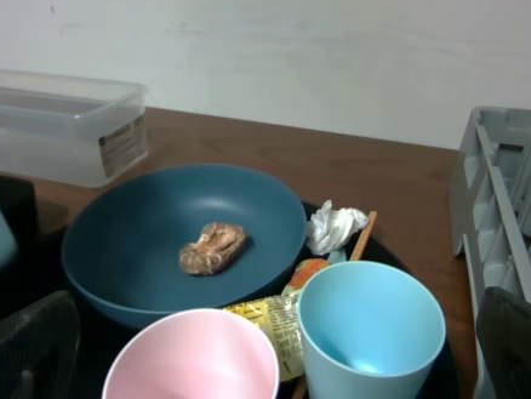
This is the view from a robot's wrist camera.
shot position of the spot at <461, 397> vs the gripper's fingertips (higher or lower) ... Lower.
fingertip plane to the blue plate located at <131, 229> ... 10.0 inches.
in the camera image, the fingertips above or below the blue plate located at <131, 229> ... Below.
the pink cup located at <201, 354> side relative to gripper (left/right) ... Left.
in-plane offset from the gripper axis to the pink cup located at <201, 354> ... 1.6 inches left; 4.1 inches down.
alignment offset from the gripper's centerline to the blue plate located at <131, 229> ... 5.6 inches left; 5.2 inches down.
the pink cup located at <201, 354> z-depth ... 8.4 inches.
